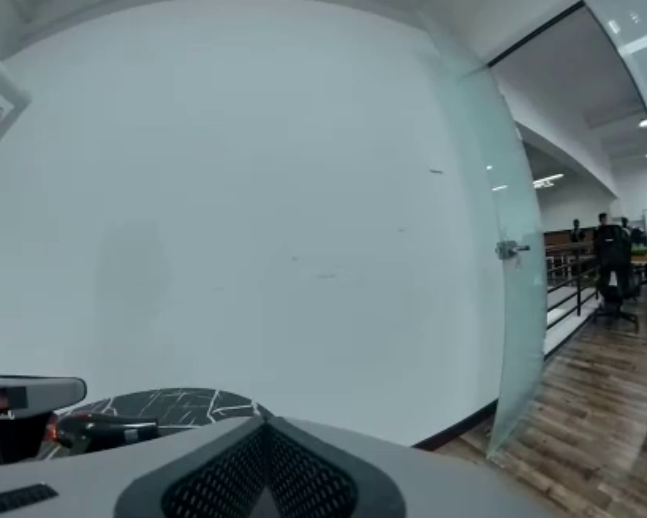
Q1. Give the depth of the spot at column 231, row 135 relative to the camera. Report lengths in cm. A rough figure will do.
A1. Around 79 cm.

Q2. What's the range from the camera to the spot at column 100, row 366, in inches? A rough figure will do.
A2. Around 21 in.

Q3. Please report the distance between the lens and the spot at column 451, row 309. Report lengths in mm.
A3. Around 1073 mm.

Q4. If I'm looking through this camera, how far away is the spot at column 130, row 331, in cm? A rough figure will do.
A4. Around 59 cm.

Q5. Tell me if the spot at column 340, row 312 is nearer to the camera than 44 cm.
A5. No.

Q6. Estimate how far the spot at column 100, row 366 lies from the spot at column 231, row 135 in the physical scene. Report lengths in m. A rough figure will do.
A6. Around 0.95 m.

